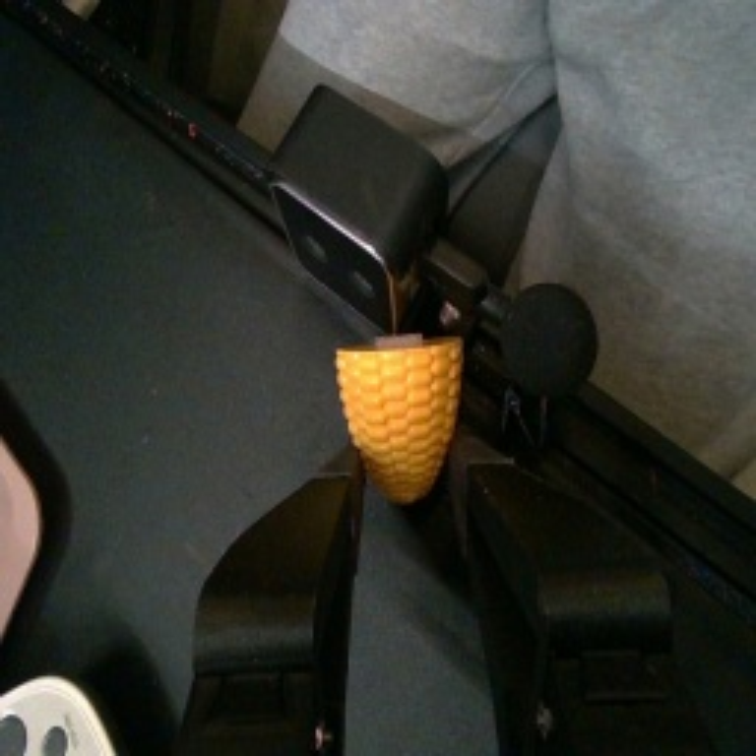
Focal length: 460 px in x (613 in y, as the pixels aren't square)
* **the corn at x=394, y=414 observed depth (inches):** 5
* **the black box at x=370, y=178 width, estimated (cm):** 5
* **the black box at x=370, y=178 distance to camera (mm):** 121
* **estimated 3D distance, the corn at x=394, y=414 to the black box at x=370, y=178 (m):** 0.05
